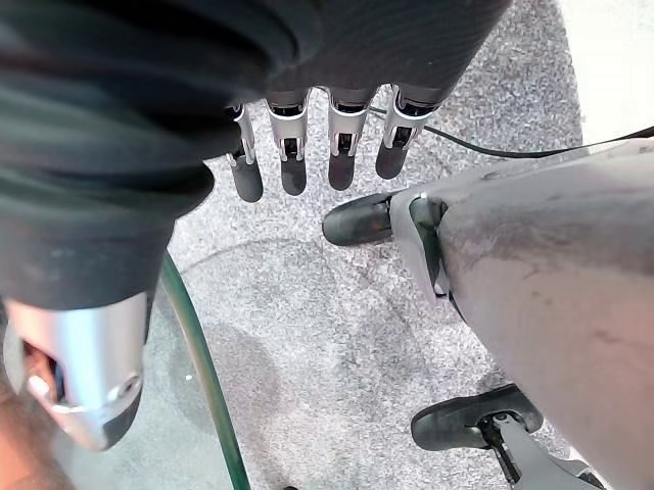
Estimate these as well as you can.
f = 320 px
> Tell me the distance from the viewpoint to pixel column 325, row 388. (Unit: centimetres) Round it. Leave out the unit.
57
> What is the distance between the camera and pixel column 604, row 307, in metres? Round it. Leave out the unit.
0.06
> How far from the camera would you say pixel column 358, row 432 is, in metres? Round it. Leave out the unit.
0.57
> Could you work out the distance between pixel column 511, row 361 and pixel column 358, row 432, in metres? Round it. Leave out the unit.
0.54
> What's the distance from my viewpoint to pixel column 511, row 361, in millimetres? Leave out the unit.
98
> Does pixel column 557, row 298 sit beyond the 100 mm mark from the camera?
No
